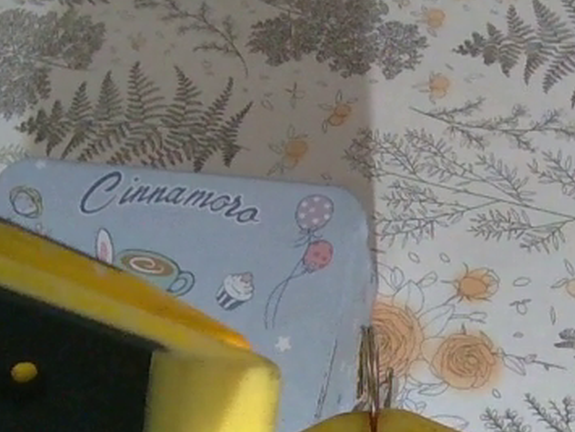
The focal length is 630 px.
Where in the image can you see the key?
[370, 381]

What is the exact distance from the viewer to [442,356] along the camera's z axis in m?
0.290

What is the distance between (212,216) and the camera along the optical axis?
268mm

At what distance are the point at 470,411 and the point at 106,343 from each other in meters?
0.230

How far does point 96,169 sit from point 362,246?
128mm

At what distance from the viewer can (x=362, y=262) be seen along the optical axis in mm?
255

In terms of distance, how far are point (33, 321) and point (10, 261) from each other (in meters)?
0.038

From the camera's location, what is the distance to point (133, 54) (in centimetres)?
44.9

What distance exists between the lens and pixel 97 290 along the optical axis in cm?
12.3

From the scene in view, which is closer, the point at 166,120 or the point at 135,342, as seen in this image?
the point at 135,342

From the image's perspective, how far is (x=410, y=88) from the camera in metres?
0.378

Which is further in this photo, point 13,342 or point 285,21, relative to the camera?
point 285,21

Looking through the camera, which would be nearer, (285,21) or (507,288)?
(507,288)

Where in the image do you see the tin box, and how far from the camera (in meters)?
[190,230], 0.267 meters

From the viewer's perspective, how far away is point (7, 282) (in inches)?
3.50

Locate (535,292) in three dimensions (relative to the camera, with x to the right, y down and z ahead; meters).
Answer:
(0.120, 0.037, 0.295)

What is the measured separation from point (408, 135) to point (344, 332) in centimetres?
16.0

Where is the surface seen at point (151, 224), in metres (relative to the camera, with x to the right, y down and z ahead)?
(-0.056, 0.003, 0.273)

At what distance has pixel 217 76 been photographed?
1.374 feet
